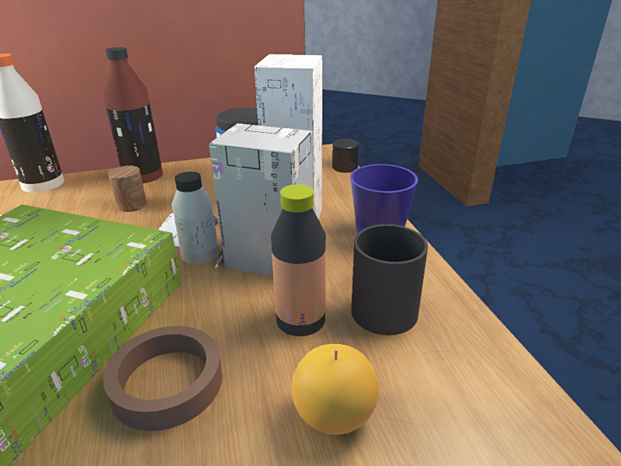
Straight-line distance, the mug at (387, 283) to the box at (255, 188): 17.5cm.
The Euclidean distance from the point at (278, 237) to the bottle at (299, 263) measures 3.1cm.
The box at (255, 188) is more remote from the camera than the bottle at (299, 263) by 7.7cm.
